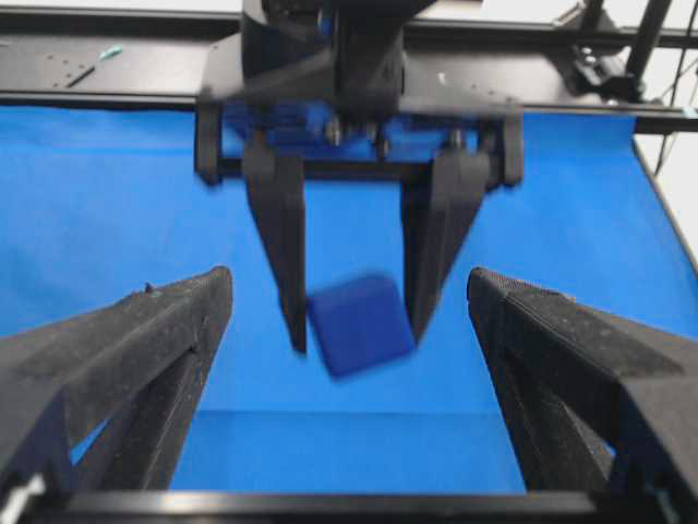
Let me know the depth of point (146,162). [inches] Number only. 23.2
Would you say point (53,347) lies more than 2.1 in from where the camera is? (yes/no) Yes.
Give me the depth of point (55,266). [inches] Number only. 19.8
